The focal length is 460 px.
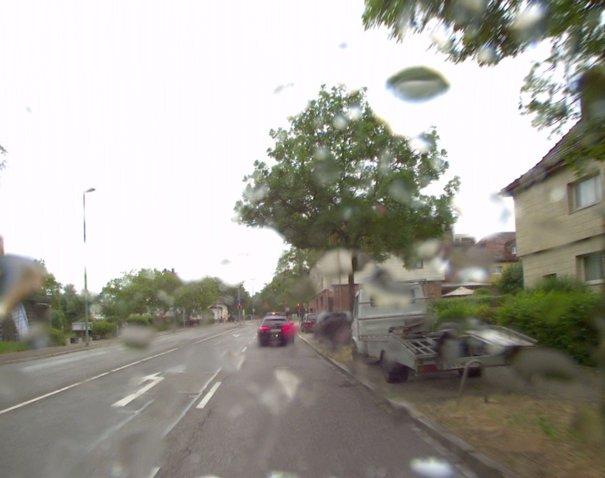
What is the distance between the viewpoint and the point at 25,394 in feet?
28.6

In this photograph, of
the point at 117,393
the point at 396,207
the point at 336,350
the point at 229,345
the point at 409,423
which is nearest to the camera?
the point at 409,423

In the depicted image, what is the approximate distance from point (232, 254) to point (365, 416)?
6227cm

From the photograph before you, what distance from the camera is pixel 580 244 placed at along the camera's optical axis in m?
17.7

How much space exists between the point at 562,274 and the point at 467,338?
11.8 m

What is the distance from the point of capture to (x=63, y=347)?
85.6 ft

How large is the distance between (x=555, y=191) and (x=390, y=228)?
664cm

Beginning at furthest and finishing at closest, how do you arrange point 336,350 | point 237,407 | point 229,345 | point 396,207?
point 229,345, point 336,350, point 396,207, point 237,407

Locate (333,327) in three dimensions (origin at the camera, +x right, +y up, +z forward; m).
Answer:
(1.26, -3.86, 20.18)

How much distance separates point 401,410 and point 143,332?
4738 centimetres

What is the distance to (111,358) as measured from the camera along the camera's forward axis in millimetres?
16575

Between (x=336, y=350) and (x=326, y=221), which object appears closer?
(x=326, y=221)

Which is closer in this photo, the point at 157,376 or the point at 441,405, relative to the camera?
the point at 441,405

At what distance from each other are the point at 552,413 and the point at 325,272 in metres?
39.0

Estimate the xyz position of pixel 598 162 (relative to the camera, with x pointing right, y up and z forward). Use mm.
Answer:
(2781, 682, 4847)

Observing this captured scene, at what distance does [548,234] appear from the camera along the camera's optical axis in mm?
19281

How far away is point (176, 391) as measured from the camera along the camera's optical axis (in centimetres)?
875

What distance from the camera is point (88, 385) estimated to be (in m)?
9.62

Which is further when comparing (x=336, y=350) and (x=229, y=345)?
(x=229, y=345)

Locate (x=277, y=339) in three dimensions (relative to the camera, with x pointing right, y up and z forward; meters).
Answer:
(-1.33, -4.92, 22.46)

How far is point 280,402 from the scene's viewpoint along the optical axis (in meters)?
7.69

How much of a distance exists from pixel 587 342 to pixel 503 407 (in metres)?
4.48

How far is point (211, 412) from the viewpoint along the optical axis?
686 centimetres
